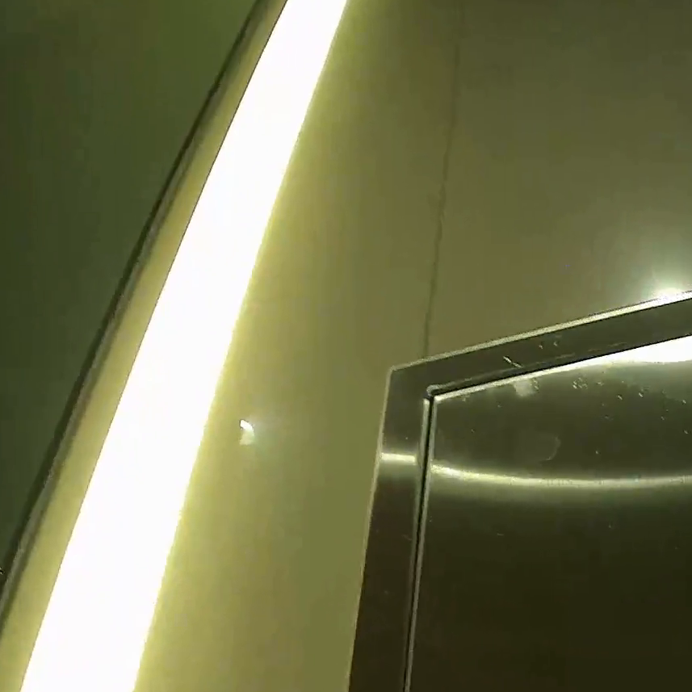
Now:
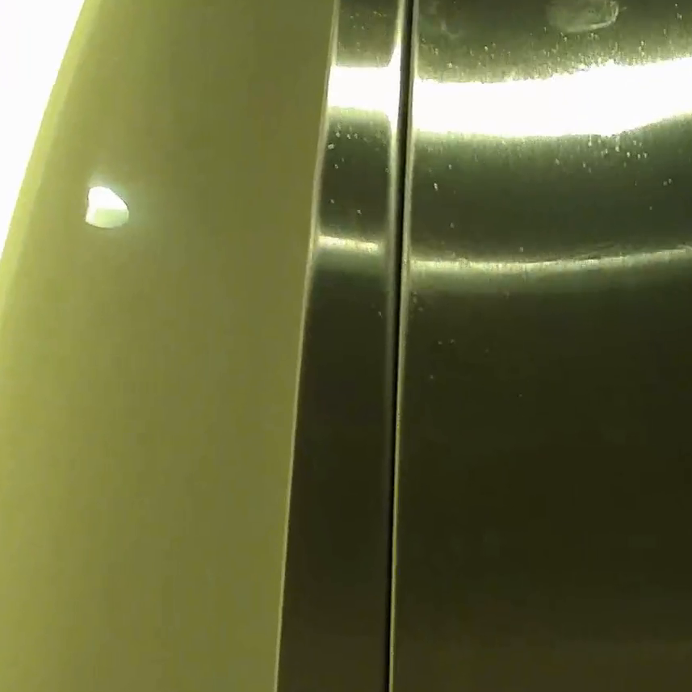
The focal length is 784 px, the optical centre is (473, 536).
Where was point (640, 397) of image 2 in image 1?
out of view
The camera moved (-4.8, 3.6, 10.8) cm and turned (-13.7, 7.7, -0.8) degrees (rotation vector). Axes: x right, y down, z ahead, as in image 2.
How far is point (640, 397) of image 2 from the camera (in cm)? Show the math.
Match in image 1: out of view, so can't triangulate
Depth by eye ~ 17.3 cm
